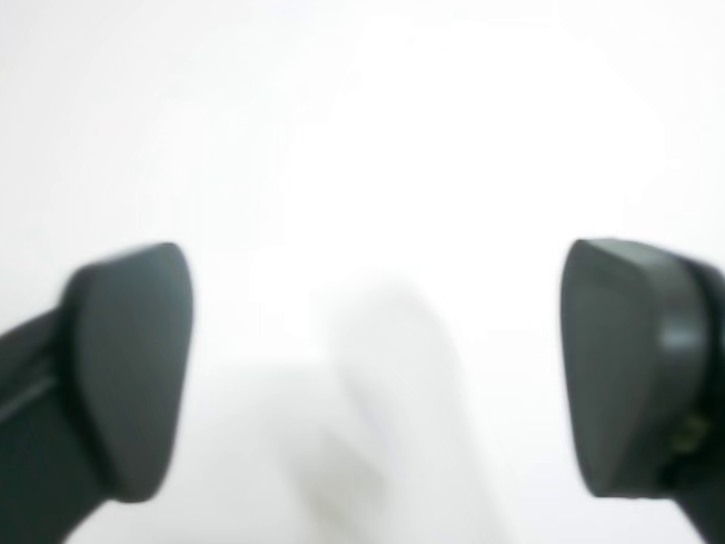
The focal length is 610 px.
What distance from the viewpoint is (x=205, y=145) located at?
8.16 inches

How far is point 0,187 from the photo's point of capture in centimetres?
21.1

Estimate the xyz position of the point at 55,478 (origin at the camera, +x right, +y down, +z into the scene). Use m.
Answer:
(-0.038, 0.026, 0.074)

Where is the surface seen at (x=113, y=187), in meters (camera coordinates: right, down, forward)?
(-0.081, -0.027, 0.205)

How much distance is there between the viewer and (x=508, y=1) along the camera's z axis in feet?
0.722

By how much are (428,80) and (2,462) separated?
0.175m

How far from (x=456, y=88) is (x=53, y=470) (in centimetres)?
17.0

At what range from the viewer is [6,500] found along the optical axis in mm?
67

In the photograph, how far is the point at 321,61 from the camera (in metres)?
0.217

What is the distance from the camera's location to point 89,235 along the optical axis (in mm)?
197

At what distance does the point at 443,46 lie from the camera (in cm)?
21.3

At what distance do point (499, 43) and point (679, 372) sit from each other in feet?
0.552

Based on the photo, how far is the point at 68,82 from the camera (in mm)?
230

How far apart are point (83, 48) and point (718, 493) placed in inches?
9.81

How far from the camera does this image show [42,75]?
235 millimetres

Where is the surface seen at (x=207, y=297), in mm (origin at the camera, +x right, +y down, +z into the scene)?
(-45, 8, 181)

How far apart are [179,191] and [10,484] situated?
0.467 feet
